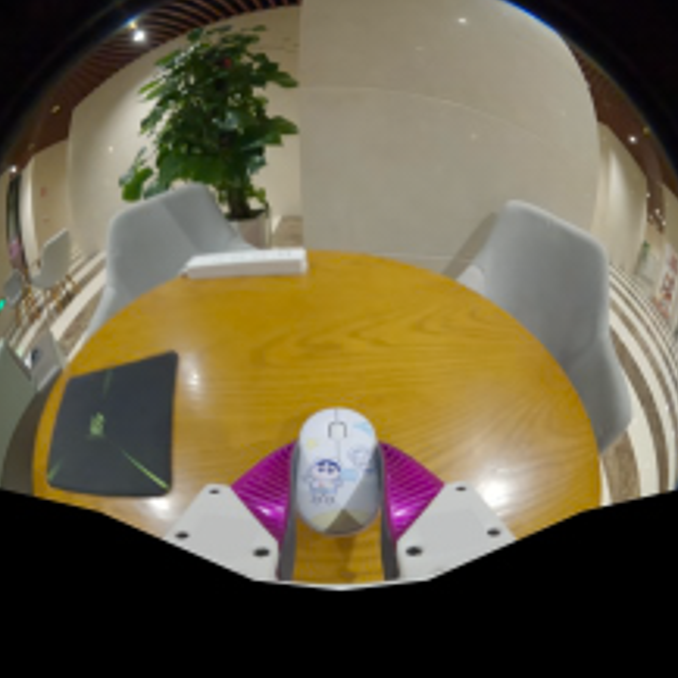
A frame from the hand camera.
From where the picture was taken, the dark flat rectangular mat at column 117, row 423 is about 22.7 cm away.
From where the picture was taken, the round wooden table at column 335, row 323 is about 36.8 cm away.
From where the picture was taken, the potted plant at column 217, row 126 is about 92.8 cm away.
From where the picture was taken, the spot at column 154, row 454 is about 20.9 cm away.
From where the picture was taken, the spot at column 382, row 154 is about 72.5 cm away.
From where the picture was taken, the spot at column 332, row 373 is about 30.1 cm away.
